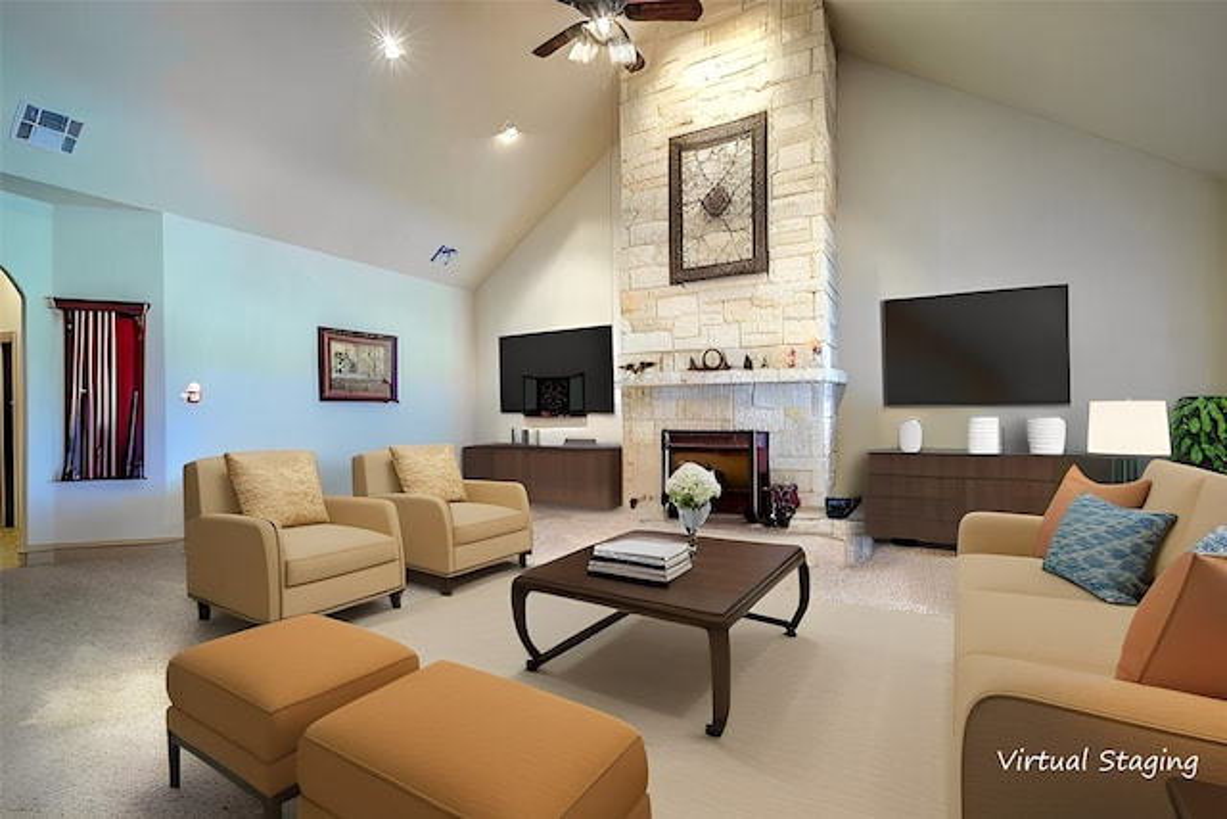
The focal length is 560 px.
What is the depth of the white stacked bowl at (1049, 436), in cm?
400.0
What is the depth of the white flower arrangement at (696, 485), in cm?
256.6
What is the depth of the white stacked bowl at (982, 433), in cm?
414.1
